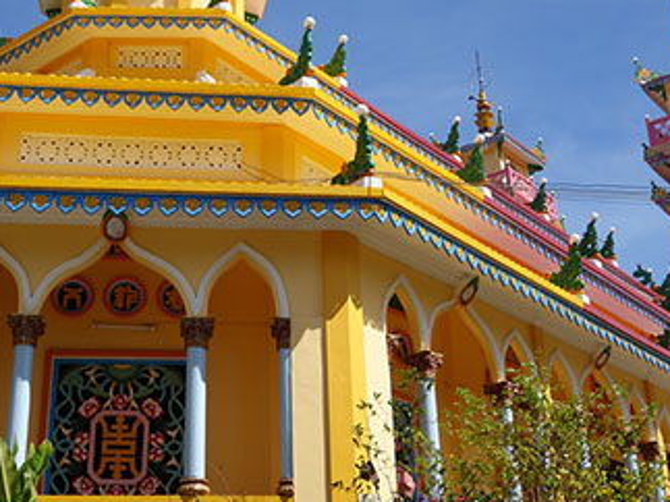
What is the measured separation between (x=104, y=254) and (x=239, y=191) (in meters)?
1.82

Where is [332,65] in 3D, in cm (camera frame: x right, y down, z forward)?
(-4, -323, 1784)

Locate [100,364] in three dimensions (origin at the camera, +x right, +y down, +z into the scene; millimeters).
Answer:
(-3073, 1483, 13413)

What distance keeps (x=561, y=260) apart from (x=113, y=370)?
32.0 feet

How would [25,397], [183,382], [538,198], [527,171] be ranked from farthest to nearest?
[527,171], [538,198], [183,382], [25,397]

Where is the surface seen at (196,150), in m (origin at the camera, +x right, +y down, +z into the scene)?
(-1.90, -1.38, 13.99)

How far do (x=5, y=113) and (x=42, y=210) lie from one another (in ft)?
8.21

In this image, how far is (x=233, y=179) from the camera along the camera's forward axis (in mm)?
13864

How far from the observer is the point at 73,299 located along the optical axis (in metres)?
13.6

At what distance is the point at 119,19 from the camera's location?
16036 millimetres

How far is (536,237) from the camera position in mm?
19111

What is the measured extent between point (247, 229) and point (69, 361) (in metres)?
3.06

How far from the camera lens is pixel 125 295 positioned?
45.1 ft

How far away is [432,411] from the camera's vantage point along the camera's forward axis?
517 inches

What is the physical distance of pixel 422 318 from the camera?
44.0ft

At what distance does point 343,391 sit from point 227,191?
2662 mm

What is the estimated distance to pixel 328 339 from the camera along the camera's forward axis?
480 inches

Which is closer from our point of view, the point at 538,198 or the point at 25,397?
the point at 25,397

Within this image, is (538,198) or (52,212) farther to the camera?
(538,198)

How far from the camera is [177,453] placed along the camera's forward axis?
42.7 feet

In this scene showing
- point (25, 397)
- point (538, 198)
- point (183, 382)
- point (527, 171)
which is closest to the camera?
point (25, 397)

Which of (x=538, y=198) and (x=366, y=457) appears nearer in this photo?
(x=366, y=457)

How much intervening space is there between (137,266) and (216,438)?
2.51 meters
